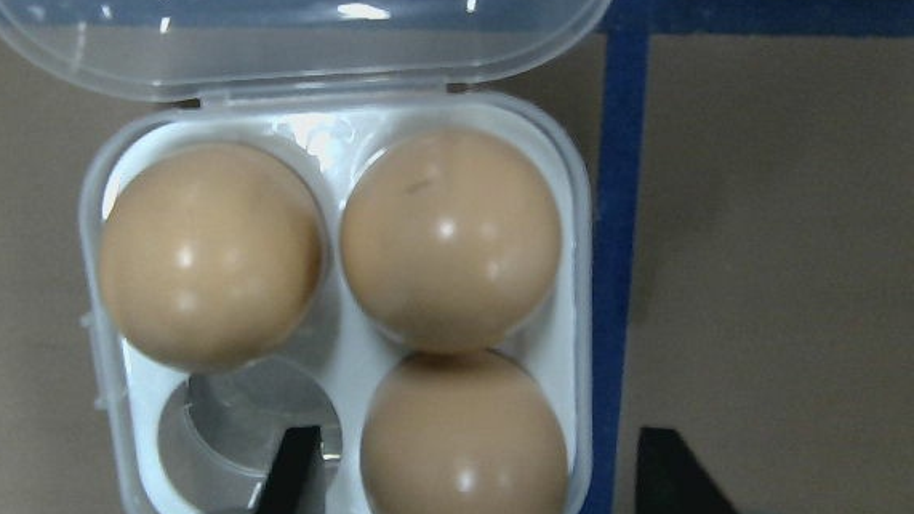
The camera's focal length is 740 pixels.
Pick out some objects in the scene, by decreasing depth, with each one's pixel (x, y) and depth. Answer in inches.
- brown egg: [210, 257]; 4.9 in
- brown egg: [450, 239]; 4.8 in

